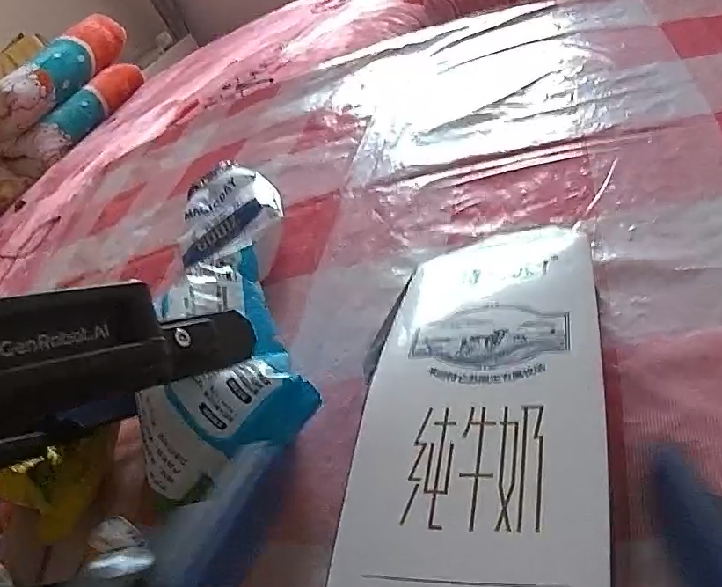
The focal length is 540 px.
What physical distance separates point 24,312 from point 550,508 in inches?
4.48

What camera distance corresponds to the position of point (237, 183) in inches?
10.99

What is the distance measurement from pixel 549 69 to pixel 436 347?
199 mm

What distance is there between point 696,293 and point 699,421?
0.043m

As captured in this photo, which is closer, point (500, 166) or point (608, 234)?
point (608, 234)

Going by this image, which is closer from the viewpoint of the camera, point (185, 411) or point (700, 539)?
point (700, 539)

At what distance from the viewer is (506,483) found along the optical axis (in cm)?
10.3

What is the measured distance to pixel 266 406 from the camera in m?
0.159

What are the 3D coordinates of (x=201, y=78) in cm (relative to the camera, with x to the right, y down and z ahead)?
(-43.4, -55.0, 130.0)

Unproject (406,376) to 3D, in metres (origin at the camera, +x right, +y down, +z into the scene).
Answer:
(0.011, 0.021, 0.135)

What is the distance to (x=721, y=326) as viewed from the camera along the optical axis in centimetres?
12.5

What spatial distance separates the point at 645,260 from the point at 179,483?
0.537 ft

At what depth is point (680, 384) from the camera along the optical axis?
0.397 feet

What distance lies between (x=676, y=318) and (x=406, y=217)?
12.0 cm

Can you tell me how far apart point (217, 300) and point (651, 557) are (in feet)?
0.537

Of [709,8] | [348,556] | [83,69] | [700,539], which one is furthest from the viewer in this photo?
[83,69]

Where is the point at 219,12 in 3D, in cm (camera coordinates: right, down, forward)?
(-86.5, -155.7, 270.7)

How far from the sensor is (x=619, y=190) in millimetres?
178

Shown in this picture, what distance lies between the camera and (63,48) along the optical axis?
68.55 inches

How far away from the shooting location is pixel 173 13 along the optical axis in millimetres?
2679

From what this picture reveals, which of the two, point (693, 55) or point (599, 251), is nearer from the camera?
point (599, 251)

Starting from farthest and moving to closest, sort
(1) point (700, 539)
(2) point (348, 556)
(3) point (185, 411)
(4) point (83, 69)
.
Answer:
(4) point (83, 69), (3) point (185, 411), (2) point (348, 556), (1) point (700, 539)

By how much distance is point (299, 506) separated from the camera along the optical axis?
153 millimetres
